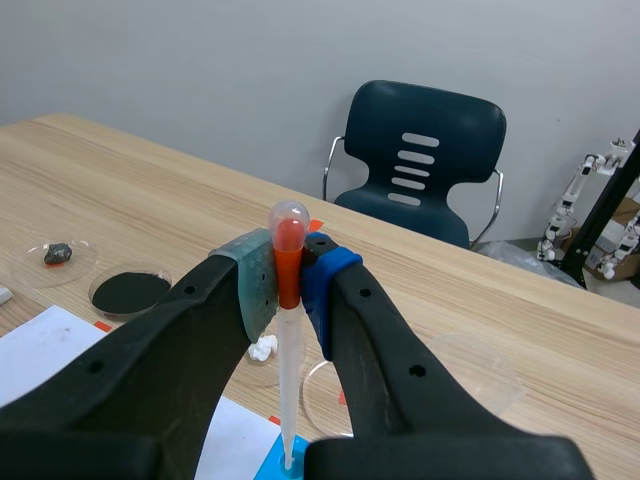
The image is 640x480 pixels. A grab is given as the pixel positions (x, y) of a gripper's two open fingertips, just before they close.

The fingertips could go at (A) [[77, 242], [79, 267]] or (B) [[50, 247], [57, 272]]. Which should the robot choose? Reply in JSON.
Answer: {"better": "B", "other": "slips"}

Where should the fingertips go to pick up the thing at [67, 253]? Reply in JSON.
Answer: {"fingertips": [[33, 255], [87, 260]]}

